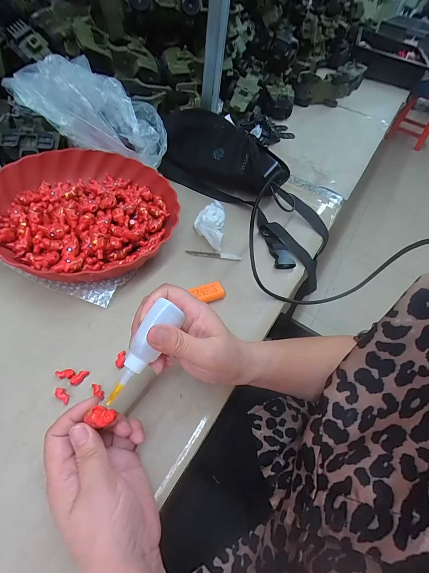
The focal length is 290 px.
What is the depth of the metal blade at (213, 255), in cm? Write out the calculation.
Edge pixels: (185, 252), (241, 258)
Physical size ≈ 8.5 cm
Apparent size = √((241 − 185)² + (258 − 252)²) = 56 px
Depth = focal length × physical size / apparent size = 290 × 8.5 / 56 = 44.0 cm
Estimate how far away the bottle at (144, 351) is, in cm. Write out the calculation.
Edge pixels: (177, 307), (105, 404)
Physical size ≈ 9.9 cm
Apparent size = √((177 − 105)² + (404 − 307)²) = 121 px
Depth = focal length × physical size / apparent size = 290 × 9.9 / 121 = 23.7 cm
